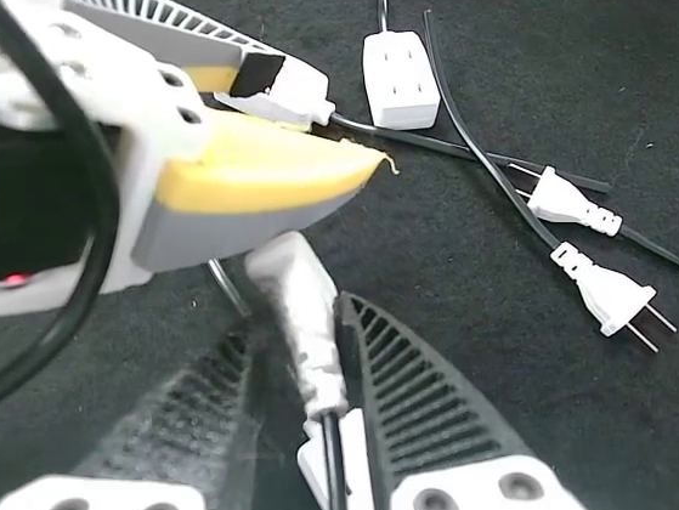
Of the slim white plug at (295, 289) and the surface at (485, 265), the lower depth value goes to the slim white plug at (295, 289).
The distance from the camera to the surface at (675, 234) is 24 centimeters.
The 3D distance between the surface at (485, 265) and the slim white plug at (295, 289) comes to 12 centimeters.
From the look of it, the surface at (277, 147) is 11 centimeters from the camera.
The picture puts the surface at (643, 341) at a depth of 21 centimeters.
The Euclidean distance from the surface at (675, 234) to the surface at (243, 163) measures 21 centimeters.
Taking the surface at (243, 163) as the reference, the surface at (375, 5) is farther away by 20 centimeters.
